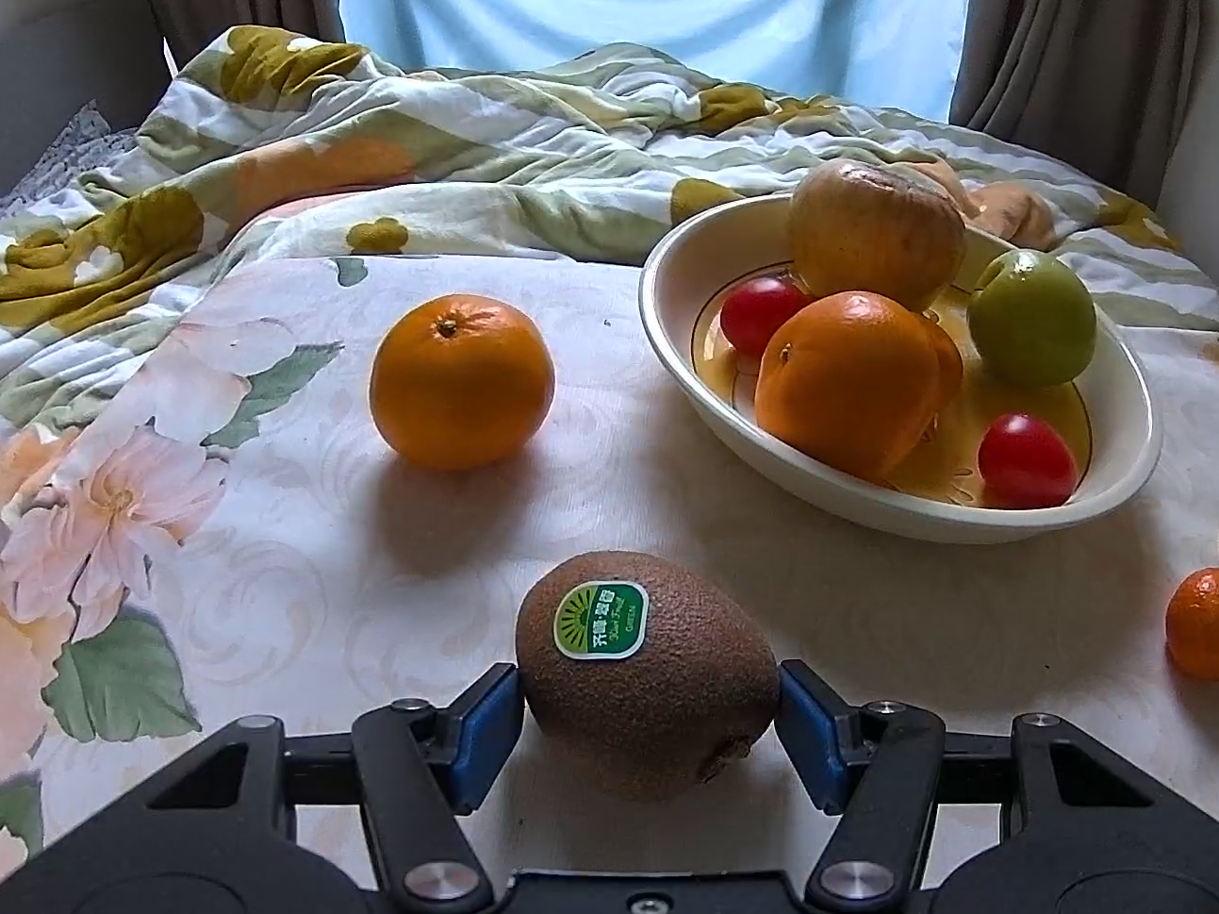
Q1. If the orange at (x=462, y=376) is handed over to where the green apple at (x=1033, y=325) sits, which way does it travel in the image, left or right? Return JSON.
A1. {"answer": "right"}

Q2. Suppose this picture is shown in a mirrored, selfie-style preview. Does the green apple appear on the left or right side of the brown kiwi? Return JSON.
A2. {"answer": "left"}

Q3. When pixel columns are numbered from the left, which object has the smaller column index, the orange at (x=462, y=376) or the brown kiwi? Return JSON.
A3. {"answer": "the orange"}

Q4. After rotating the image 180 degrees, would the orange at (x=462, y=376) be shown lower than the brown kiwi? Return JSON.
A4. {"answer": "yes"}

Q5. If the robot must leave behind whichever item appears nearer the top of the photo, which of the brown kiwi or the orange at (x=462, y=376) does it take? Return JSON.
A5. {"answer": "the brown kiwi"}

